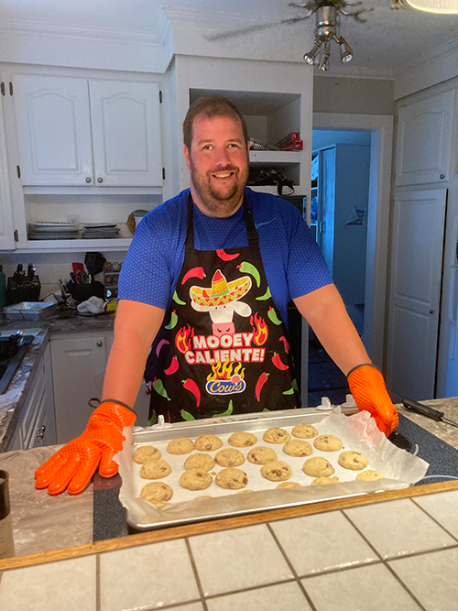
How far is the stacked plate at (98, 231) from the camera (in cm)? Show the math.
Opposite edges: (82, 231), (119, 231)
True span ≈ 23.5 cm
Span in pixels = 119 - 82 = 37 px
Focal length ≈ 470 px
Distance = focal length · true span / span in pixels = 470 · 23.5 / 37 = 298.5 cm
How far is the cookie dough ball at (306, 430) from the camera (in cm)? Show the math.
Opposite edges: (291, 433), (318, 433)
True span ≈ 6.6 cm
Span in pixels = 318 - 291 = 27 px
Distance = focal length · true span / span in pixels = 470 · 6.6 / 27 = 114.9 cm
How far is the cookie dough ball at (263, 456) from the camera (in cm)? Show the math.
Opposite edges: (246, 456), (277, 456)
True span ≈ 6.9 cm
Span in pixels = 277 - 246 = 31 px
Distance = focal length · true span / span in pixels = 470 · 6.9 / 31 = 104.6 cm
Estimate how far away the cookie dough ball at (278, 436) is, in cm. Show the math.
Opposite edges: (262, 436), (290, 436)
True span ≈ 6.9 cm
Span in pixels = 290 - 262 = 28 px
Distance = focal length · true span / span in pixels = 470 · 6.9 / 28 = 115.8 cm
